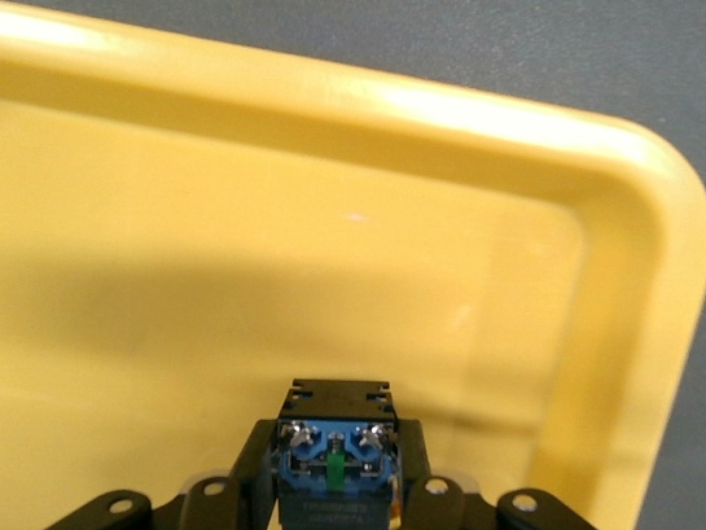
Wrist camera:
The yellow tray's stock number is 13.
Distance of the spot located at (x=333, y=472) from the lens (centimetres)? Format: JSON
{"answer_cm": 13.8}

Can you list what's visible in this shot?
Yellow tray, dark grey surface, black and blue gripper

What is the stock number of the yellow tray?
The yellow tray's stock number is 13.

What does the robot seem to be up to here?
Hovering over an empty-looking tray

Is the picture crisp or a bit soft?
It's a bit soft and grainy, with bright glare in places.

